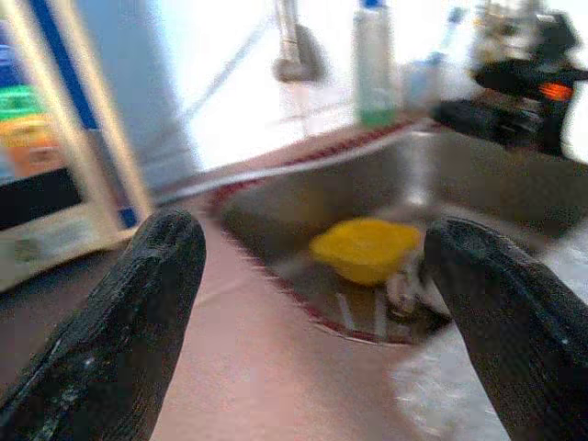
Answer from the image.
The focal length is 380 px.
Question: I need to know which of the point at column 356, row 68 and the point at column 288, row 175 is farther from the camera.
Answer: The point at column 356, row 68.

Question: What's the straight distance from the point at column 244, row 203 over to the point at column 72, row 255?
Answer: Best guess: 0.204 m.

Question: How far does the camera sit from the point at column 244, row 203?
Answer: Looks like 0.458 m.

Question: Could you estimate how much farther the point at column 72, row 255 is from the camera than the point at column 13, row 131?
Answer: My estimate is 0.048 m.

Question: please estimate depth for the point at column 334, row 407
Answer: It's roughly 0.187 m from the lens.

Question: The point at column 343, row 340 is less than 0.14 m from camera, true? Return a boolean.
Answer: False

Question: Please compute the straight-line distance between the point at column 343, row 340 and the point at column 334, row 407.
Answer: About 0.043 m apart.

